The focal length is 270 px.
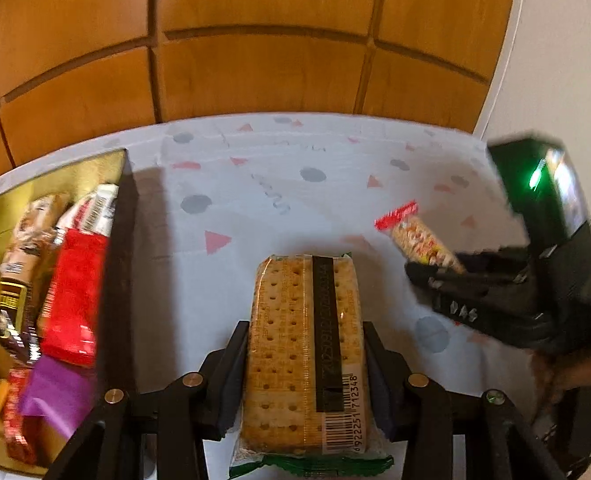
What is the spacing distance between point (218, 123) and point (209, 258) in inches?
11.31

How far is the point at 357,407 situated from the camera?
0.077 m

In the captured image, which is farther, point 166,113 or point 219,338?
point 166,113

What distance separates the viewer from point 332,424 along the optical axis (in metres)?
0.073

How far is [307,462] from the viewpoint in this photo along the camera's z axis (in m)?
0.070

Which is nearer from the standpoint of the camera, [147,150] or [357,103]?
[147,150]

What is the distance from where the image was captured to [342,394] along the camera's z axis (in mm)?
81

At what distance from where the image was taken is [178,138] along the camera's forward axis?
353 mm

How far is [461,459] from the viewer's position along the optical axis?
0.347ft

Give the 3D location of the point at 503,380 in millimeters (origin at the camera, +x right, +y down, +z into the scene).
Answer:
(161, 106, 144)

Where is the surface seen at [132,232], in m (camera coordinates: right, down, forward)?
(-0.145, -0.009, 0.212)

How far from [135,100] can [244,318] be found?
0.444 metres

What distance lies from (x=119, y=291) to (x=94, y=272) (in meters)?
0.034

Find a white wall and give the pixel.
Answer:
(585, 56)

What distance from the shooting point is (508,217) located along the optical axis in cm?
31.3

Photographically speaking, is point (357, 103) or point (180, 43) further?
point (357, 103)

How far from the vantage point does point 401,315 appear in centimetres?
18.7

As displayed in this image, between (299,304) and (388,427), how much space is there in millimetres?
61
